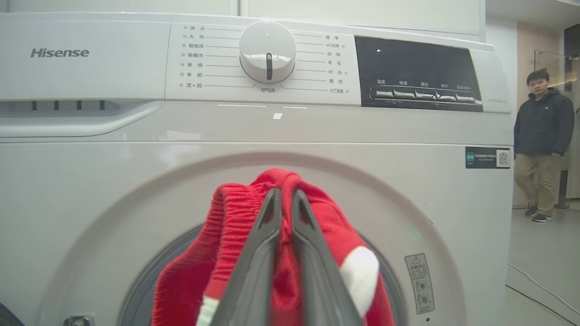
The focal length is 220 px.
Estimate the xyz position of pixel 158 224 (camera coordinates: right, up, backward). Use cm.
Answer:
(-12.2, -6.0, -20.1)

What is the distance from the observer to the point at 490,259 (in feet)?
0.774

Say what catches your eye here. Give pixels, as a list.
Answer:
- red garment (236, 236)
- person (541, 140)

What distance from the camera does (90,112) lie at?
19.1cm

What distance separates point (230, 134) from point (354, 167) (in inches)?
4.83

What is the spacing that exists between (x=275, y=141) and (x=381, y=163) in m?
0.108

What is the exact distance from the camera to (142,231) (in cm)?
19.9

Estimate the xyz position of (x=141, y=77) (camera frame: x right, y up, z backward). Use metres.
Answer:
(-0.135, 0.075, -0.194)

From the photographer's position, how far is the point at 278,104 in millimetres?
207

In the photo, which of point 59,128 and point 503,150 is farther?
point 503,150

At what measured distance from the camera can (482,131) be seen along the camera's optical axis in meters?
0.235

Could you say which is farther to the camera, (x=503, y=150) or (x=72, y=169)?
(x=503, y=150)

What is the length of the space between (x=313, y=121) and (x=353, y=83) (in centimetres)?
5.7

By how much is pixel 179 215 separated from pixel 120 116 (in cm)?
10.4

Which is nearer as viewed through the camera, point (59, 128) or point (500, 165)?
point (59, 128)

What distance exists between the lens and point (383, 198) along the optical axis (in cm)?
22.6

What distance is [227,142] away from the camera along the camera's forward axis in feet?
0.658

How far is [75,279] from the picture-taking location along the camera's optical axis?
0.633 feet
